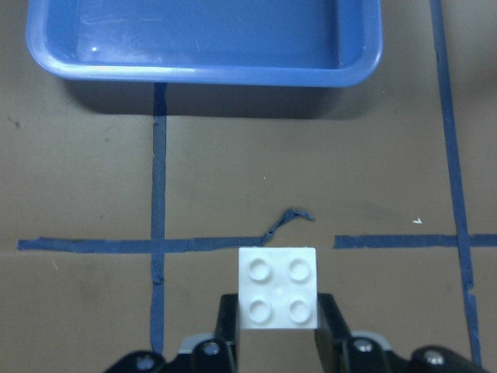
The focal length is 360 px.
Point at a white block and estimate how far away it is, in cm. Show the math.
Location: (276, 276)
Opposite edges: (277, 248), (277, 328)
Size in pixels = 328 - 248 = 80 px
Physical size ~ 3.1 cm
Depth = focal length * physical size / size in pixels = 360 * 3.1 / 80 = 13.9 cm
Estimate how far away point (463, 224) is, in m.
0.287
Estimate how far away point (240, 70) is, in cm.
26.2
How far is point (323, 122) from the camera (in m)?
0.293
